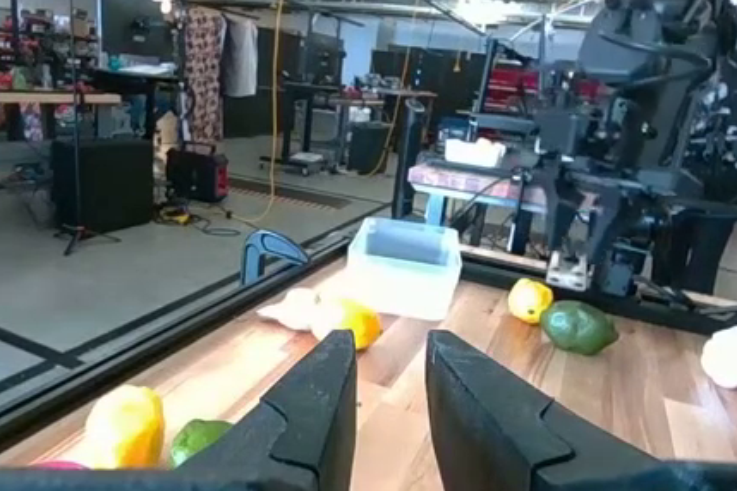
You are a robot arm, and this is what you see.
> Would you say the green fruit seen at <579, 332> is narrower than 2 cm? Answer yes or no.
No
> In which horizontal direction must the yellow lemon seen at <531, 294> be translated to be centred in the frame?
left
